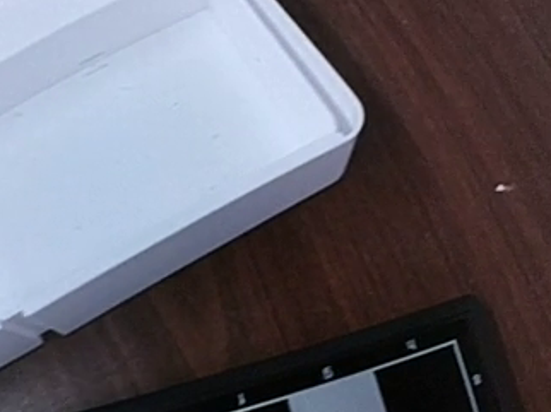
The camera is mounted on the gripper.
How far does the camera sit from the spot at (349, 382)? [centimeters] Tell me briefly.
The camera is separated from the spot at (349, 382) by 19.2 centimeters.
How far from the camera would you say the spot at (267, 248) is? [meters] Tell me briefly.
From where the picture was taken, the spot at (267, 248) is about 0.225 meters away.
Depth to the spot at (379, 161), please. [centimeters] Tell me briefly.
The estimated depth of the spot at (379, 161) from the camera is 23.9 centimeters.
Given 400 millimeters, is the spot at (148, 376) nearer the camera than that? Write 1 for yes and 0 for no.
1
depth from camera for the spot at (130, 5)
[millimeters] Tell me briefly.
Looking through the camera, the spot at (130, 5) is about 232 millimeters away.
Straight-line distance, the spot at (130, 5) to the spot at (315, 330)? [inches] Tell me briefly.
The spot at (315, 330) lies at a distance from the spot at (130, 5) of about 6.0 inches.
